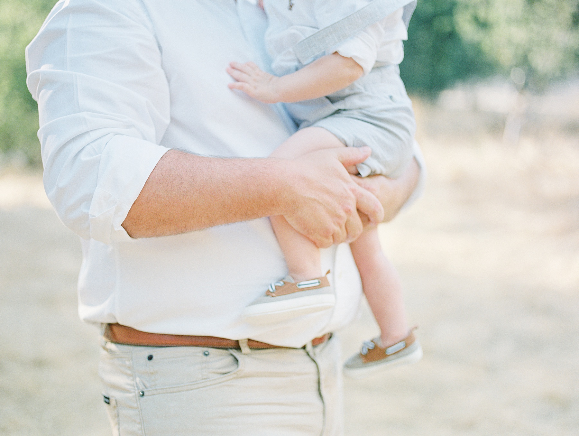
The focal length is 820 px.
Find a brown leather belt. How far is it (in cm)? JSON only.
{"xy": [181, 339], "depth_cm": 128.2}
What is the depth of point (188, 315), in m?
1.27
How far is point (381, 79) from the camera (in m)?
1.47
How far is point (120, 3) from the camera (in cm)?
122.9
